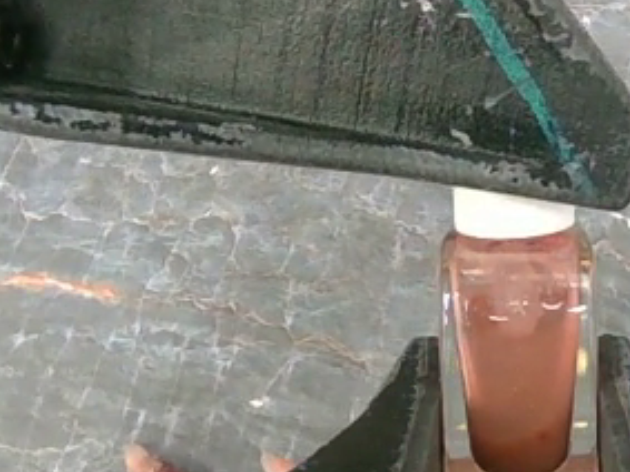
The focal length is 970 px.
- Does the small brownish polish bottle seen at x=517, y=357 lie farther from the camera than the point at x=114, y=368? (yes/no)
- no
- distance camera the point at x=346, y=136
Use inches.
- The point at x=346, y=136 sits about 4.5 in away.
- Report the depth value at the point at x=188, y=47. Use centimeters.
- Depth: 11.4 cm.
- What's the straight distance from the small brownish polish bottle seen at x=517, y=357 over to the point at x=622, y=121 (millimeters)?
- Close to 32 mm.
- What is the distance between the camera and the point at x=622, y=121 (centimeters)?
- Approximately 11.3 cm.
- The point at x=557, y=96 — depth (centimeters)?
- About 11.2 cm.
